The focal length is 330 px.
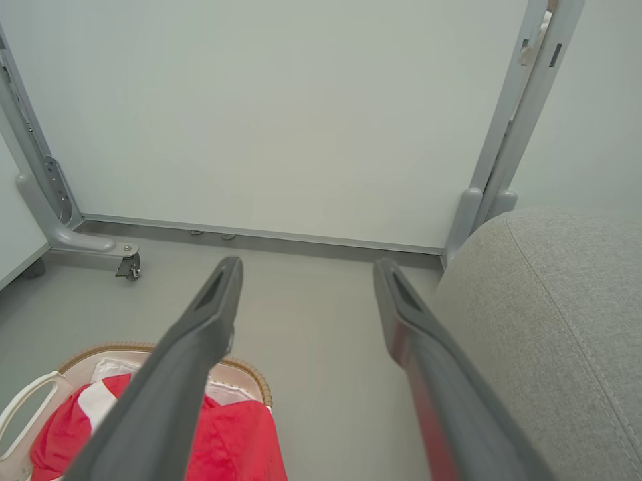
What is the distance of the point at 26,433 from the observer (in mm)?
354

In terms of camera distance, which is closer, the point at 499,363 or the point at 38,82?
the point at 499,363

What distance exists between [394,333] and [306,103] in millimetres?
611

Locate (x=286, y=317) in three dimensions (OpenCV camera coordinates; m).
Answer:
(-0.073, 0.163, 0.690)

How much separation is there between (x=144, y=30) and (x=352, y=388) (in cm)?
74.5

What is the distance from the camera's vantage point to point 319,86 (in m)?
0.605

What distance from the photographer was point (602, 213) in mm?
403

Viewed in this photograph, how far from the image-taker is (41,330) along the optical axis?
62.4 cm

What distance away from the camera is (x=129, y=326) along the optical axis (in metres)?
0.647

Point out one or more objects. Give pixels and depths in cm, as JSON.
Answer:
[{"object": "basket", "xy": [69, 374], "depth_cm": 41.2}]

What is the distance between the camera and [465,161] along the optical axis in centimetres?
66.6

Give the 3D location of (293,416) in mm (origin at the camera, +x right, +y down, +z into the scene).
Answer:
(-45, 285, 527)

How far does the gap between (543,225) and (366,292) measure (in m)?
0.416

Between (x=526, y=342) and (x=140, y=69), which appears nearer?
(x=526, y=342)

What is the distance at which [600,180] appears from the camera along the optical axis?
0.663m

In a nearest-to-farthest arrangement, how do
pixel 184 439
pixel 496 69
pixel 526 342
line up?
pixel 184 439, pixel 526 342, pixel 496 69

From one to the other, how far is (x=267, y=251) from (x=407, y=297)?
2.578 ft

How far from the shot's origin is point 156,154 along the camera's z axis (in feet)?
2.327
